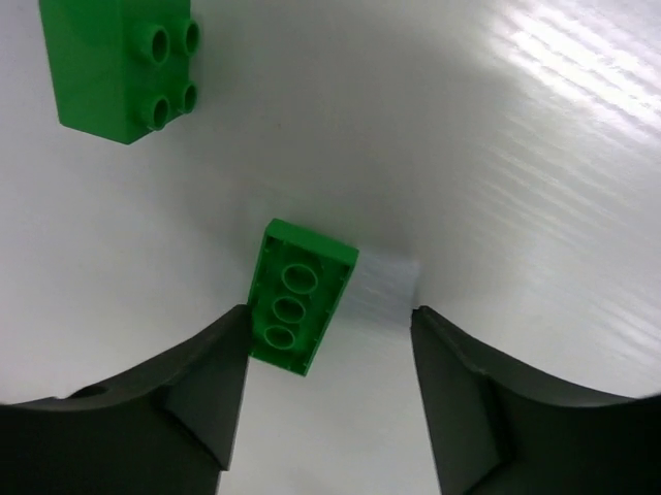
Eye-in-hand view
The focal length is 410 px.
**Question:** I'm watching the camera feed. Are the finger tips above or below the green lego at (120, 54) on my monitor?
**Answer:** In the 2D image, the finger tips are below the green lego at (120, 54).

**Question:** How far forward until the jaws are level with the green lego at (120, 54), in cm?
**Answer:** 1.1 centimeters from the fingertips.

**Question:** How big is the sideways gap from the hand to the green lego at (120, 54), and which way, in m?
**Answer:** It comes to 0.045 meters to the left.

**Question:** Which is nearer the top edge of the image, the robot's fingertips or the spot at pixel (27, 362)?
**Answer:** The robot's fingertips are nearer the top of the image than the spot at pixel (27, 362).

